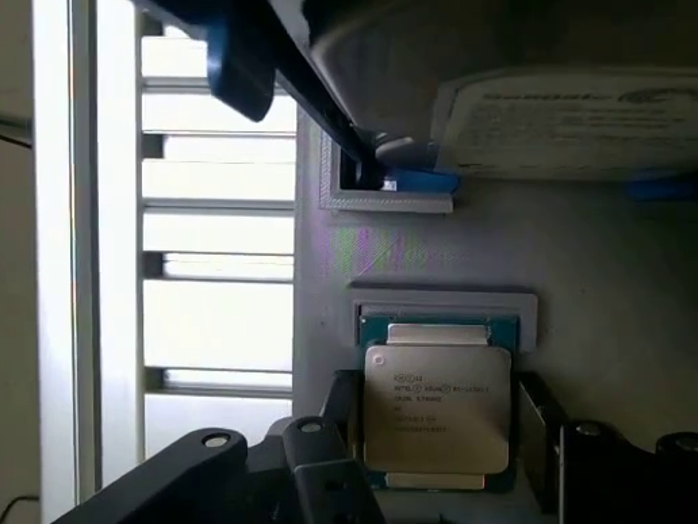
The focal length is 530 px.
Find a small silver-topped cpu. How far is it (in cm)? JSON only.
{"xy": [438, 401], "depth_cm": 14.4}
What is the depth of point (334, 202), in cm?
12.7
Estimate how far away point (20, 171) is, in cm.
101.2
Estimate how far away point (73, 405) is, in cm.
18.0
